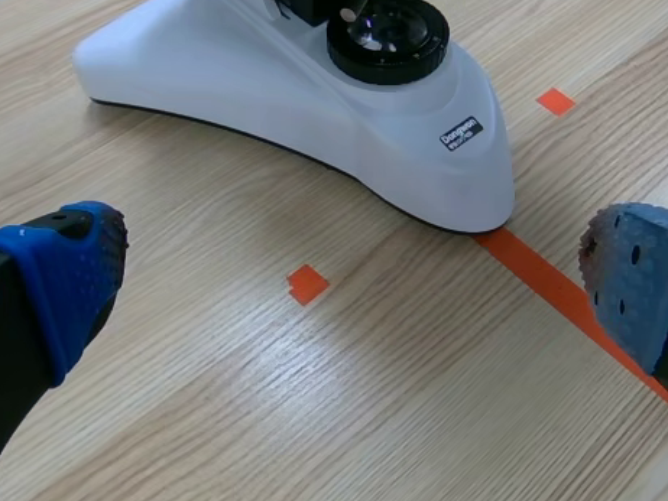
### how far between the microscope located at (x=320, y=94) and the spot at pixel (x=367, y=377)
15.0 centimeters

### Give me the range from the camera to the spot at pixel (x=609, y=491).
25.8 centimeters

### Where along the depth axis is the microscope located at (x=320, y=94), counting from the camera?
30.3 centimeters

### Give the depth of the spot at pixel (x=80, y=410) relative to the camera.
28.0 centimeters

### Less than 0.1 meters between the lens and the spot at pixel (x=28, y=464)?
no

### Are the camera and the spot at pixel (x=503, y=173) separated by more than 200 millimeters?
yes

